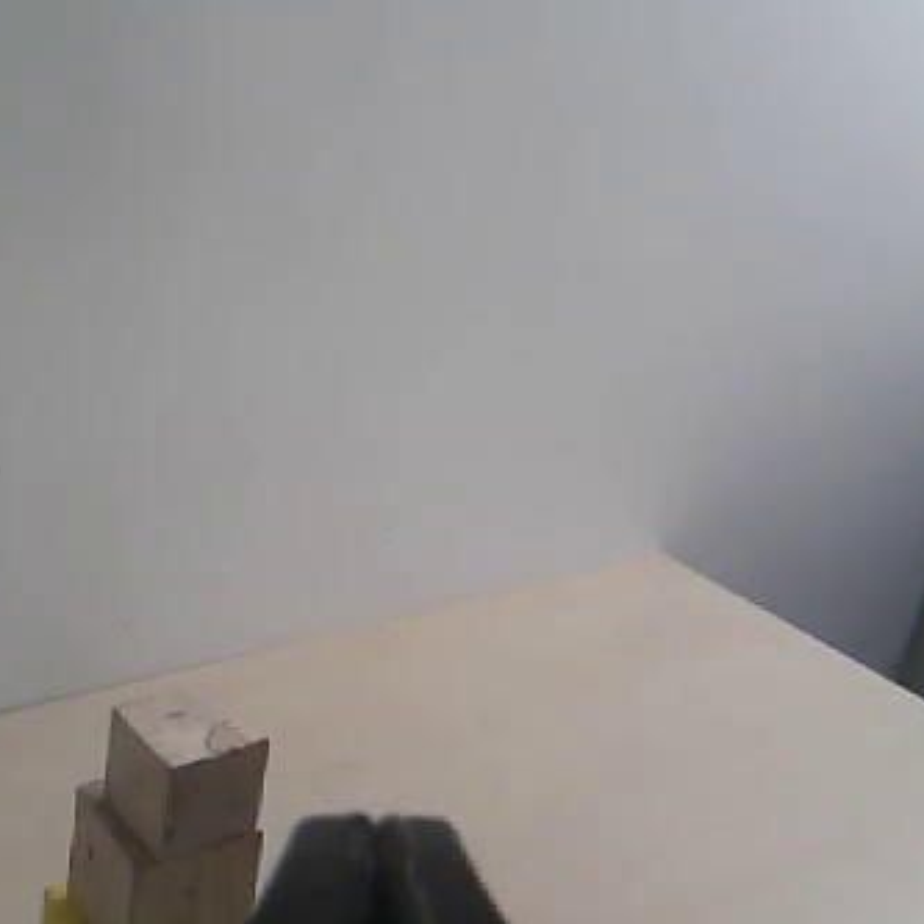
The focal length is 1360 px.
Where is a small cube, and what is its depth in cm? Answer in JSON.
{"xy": [184, 770], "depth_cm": 43.9}
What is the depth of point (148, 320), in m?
0.780
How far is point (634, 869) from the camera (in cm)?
79.3
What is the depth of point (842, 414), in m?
1.320
